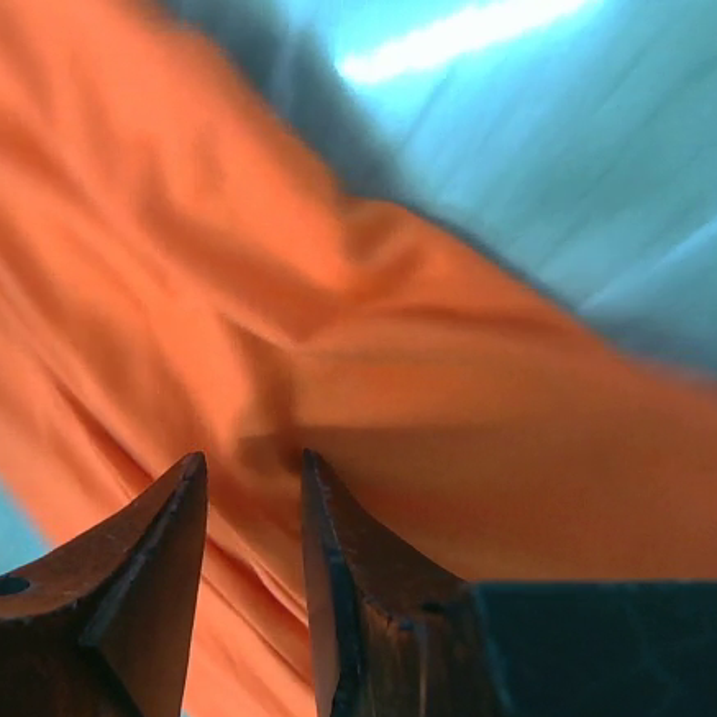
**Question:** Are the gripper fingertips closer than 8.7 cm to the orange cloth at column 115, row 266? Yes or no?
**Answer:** yes

